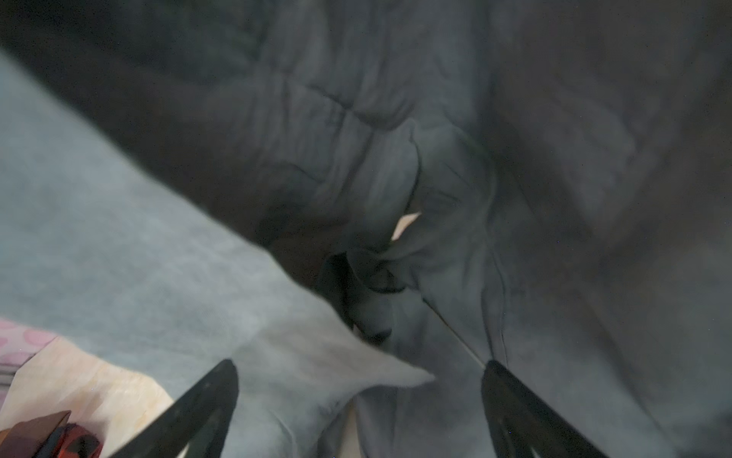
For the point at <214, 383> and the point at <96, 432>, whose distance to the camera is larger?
The point at <96, 432>.
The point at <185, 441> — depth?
About 6.9 centimeters.
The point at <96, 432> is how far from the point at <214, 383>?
About 44.8 centimeters.
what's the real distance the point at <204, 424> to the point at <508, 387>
About 9.3 centimeters.
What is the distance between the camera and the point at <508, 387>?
About 7.7 centimeters.
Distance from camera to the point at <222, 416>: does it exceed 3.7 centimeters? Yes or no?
Yes.
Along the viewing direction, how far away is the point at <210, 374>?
About 8.3 centimeters.
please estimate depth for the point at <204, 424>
About 7.8 centimeters.
